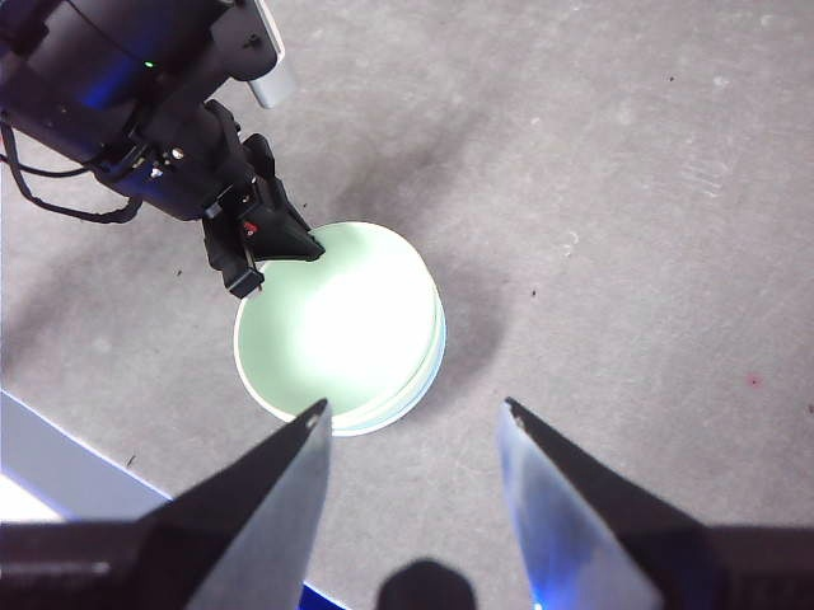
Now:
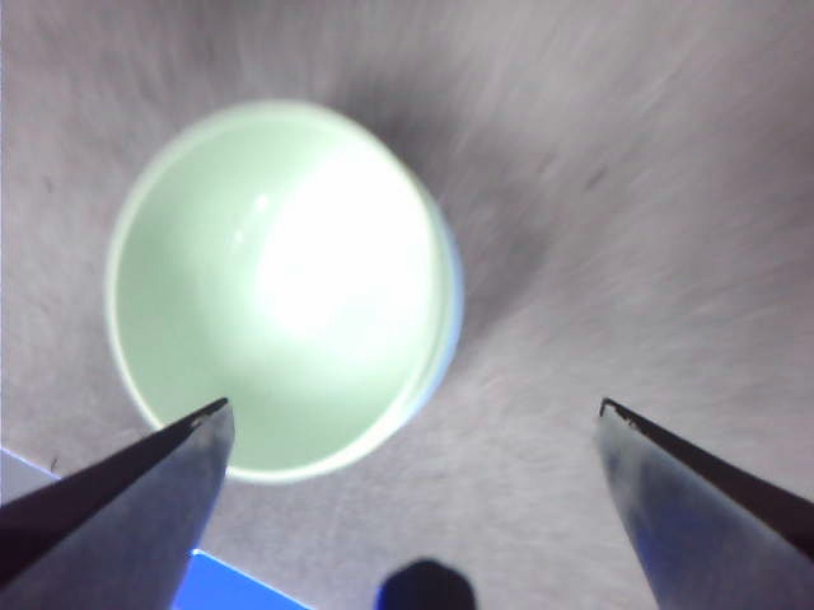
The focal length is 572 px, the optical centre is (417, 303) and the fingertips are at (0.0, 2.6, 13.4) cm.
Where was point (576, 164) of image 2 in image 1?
[521, 284]
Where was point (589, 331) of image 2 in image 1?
[522, 385]
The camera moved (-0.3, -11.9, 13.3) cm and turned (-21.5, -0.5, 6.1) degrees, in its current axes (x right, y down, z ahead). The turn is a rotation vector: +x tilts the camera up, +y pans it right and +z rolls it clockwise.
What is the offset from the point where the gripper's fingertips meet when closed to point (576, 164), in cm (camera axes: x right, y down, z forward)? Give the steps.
Match in image 1: (521, 284)
Lens distortion: small
Without the rotation = (521, 284) rotated by (21.5, 0.5, -6.1) degrees = (521, 43)
Parallax in y = 43 − 164 = -121 px
Pixels from centre = 43 − 303 = -260 px
Depth = (focal length × move down − pixels from centre × move ahead) / parallax = (572 × (-11.9) − (-260) × 13.3) / (-121) = (-6806.8 − (-3458)) / (-121) = -3348.8 / (-121) = 27.7 cm
Right of the camera = (x − centre x) × depth / focal length = (576 − 417) × 27.7 / 572 = 7.7 cm
Down from the camera = (y − centre y) × depth / focal length = (164 − 303) × 27.7 / 572 = -6.7 cm
From the fingertips = (right, down, depth) − fingertips = (7.7, -6.7, 27.7) − (0.0, 2.6, 13.4) = (7.7, -9.3, 14.3) cm
Between the fingers? no
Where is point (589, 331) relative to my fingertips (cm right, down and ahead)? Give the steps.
Match in image 1: (522, 385)
Lens distortion: small
Without the rotation = (522, 385) rotated by (21.5, 0.5, -6.1) degrees = (526, 155)
Parallax in y = 155 − 331 = -176 px
Pixels from centre = 155 − 303 = -148 px
Depth = (focal length × move down − pixels from centre × move ahead) / parallax = (572 × (-11.9) − (-148) × 13.3) / (-176) = (-6806.8 − (-1968.4)) / (-176) = -4838.4 / (-176) = 27.5 cm
Right of the camera = (x − centre x) × depth / focal length = (589 − 417) × 27.5 / 572 = 8.3 cm
Down from the camera = (y − centre y) × depth / focal length = (331 − 303) × 27.5 / 572 = 1.3 cm
From the fingertips = (right, down, depth) − fingertips = (8.3, 1.3, 27.5) − (0.0, 2.6, 13.4) = (8.3, -1.3, 14.1) cm
Between the fingers? no
